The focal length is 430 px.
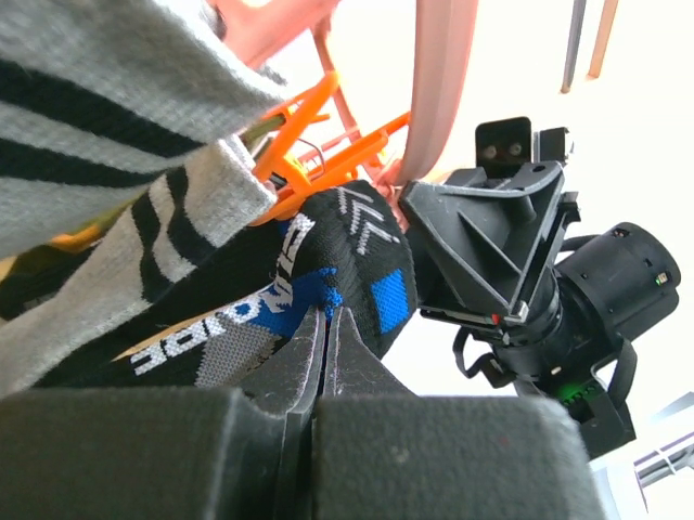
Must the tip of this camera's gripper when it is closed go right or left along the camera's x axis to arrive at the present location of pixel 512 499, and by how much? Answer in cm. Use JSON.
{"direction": "right", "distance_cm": 1.7}

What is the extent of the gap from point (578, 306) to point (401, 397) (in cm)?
29.6

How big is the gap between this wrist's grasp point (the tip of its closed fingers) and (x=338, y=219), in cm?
3.6

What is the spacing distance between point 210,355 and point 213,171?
2.74 inches

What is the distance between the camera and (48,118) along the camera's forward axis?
79 millimetres

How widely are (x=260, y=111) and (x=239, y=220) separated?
3.5 cm

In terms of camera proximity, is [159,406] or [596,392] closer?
[159,406]

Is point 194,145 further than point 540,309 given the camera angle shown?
No

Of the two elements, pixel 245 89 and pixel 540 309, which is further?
pixel 540 309

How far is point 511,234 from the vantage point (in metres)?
0.220

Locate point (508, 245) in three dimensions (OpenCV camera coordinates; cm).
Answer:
(8.1, -1.0, 21.7)

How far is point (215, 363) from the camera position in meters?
0.155

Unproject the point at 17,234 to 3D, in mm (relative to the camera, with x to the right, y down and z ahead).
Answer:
(-86, -8, 108)

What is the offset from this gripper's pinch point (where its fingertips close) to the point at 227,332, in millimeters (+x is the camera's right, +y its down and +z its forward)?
(-39, 6, 9)

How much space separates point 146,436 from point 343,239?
12.2 cm

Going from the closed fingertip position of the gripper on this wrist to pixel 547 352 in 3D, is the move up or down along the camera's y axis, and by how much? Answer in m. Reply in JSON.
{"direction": "down", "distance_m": 0.039}

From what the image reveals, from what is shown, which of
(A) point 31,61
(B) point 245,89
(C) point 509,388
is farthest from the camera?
(C) point 509,388

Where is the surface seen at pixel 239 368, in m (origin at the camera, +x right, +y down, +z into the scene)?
(-0.040, 0.038, 0.155)

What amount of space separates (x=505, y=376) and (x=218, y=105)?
0.938 feet

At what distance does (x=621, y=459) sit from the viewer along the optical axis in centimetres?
33.1

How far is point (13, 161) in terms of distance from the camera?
3.32 inches

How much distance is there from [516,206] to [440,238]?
0.065 metres

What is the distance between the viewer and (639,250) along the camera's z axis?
0.273 metres

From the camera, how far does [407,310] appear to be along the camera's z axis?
0.163 meters

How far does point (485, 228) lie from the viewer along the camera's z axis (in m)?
0.204

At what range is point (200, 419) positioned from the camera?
0.033m

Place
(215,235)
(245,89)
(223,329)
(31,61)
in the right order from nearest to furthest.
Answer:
(31,61) < (245,89) < (215,235) < (223,329)
